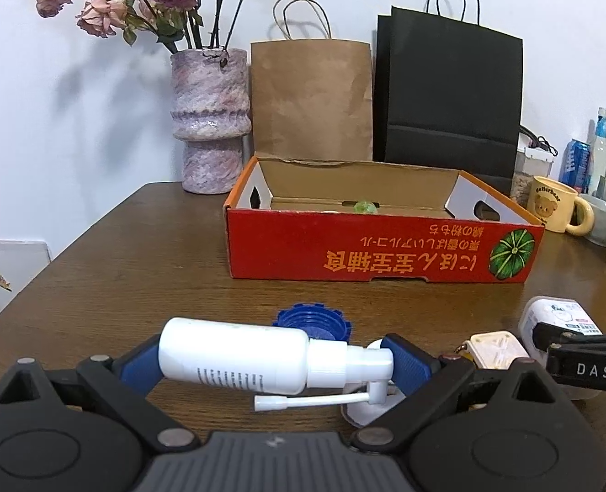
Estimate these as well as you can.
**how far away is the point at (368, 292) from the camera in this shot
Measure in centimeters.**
30.7 cm

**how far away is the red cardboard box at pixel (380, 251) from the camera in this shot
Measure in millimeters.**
303 mm

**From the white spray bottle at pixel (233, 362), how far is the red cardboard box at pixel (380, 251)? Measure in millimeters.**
210 mm

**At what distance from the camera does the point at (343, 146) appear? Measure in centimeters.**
55.0 cm

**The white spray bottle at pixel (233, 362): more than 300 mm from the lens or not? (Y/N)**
N

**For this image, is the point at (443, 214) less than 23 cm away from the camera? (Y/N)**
N

